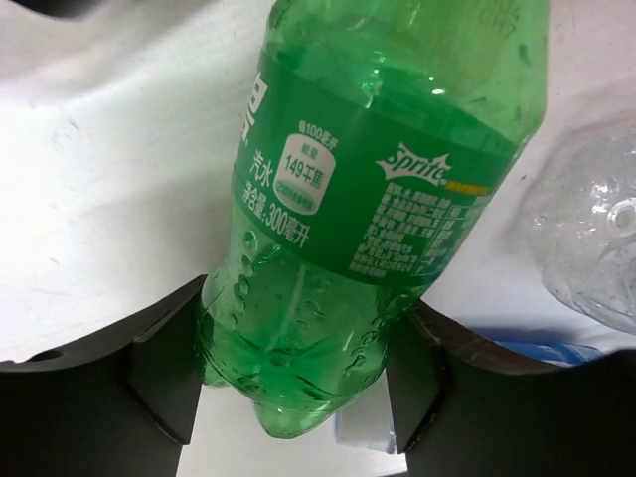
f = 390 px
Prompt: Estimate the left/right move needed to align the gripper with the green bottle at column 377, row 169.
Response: Right: 0.018 meters.

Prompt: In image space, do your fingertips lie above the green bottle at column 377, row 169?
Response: No.

